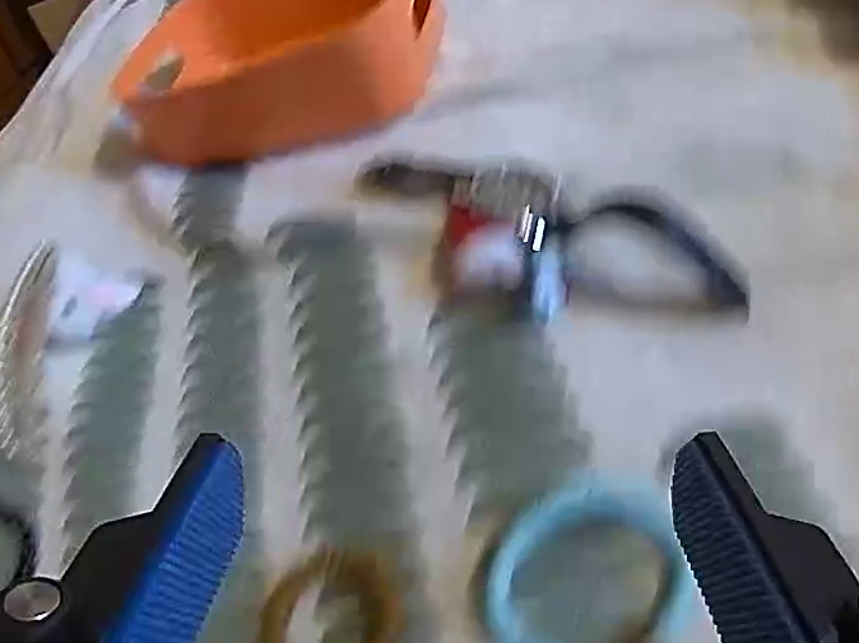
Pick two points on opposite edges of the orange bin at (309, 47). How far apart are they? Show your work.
Actual size ~ 19.5 cm
Edge pixels: (121, 101), (442, 7)
Apparent size = sqrt((442 - 121)**2 + (101 - 7)**2) = 334 px
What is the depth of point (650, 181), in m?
0.341
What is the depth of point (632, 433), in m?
0.253
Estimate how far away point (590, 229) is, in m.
0.333
